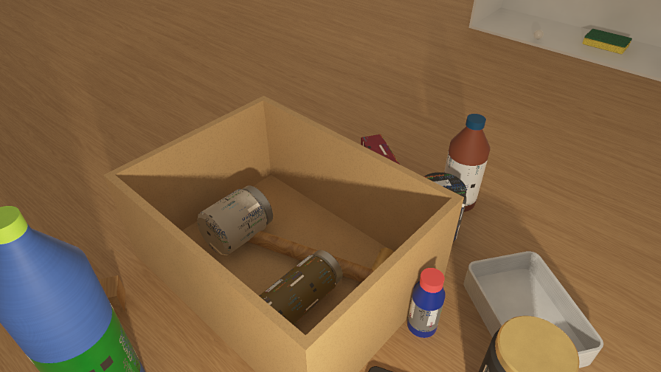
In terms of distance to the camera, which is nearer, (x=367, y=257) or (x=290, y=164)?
(x=367, y=257)

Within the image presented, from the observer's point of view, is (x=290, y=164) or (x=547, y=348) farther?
(x=290, y=164)

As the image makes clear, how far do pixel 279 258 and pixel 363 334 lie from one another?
0.24 metres

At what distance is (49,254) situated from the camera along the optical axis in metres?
0.42

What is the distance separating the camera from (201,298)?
24.38 inches

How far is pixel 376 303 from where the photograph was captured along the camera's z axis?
54.7 cm

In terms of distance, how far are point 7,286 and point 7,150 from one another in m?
0.73

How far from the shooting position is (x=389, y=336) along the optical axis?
64.6 cm

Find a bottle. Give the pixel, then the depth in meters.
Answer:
(426, 303), 0.603 meters

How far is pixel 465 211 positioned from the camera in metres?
0.84

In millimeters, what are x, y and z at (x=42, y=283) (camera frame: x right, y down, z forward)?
(-253, 86, 410)

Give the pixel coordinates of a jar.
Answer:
[304,286]

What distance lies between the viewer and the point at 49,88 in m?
1.19

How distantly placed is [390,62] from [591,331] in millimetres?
889

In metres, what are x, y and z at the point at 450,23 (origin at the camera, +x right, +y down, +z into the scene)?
(0.391, -0.530, 1.520)

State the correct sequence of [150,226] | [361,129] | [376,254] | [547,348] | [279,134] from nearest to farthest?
1. [547,348]
2. [150,226]
3. [376,254]
4. [279,134]
5. [361,129]

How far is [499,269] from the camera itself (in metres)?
0.73

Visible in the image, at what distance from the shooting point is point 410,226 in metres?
0.71

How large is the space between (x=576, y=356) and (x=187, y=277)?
18.33 inches
